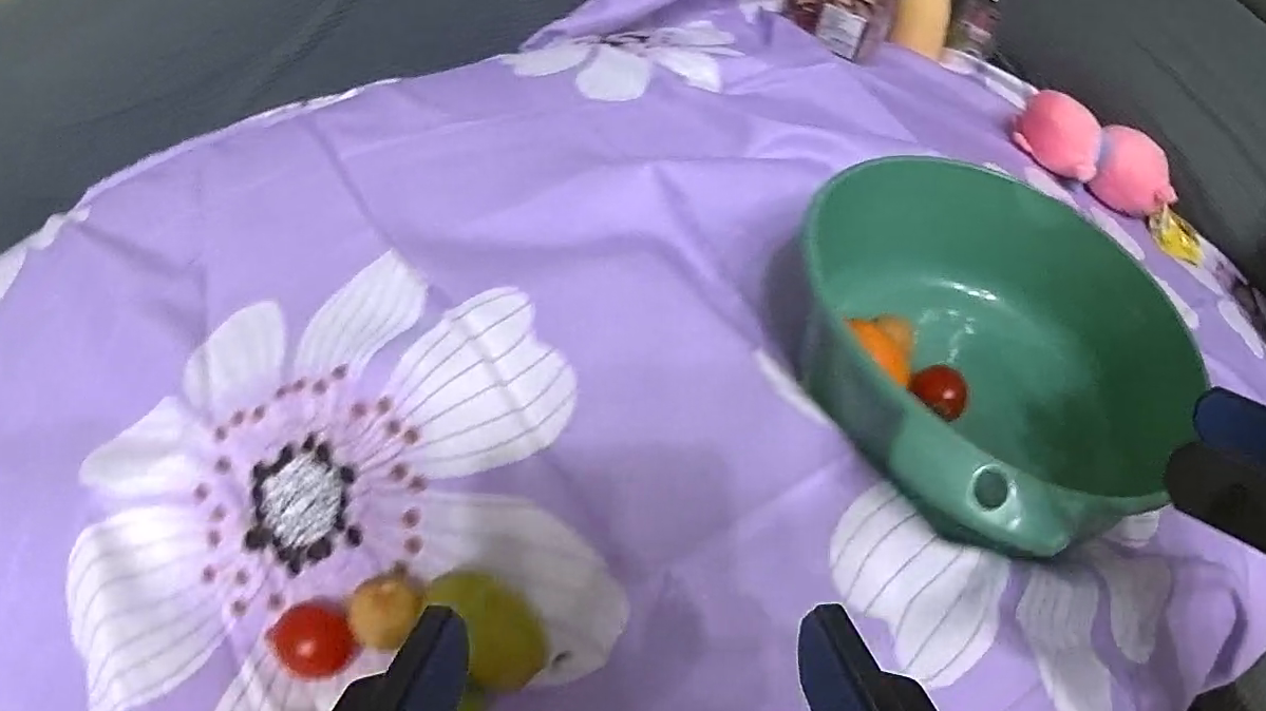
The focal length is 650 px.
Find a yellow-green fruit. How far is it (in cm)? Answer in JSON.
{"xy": [506, 635], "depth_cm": 18.9}
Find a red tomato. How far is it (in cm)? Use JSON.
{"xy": [313, 645], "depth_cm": 18.8}
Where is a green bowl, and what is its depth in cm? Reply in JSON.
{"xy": [1080, 364], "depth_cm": 29.6}
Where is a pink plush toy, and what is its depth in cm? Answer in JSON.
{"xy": [1057, 130], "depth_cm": 46.1}
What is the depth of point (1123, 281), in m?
0.26
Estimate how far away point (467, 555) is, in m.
0.23
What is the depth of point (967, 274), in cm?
31.8
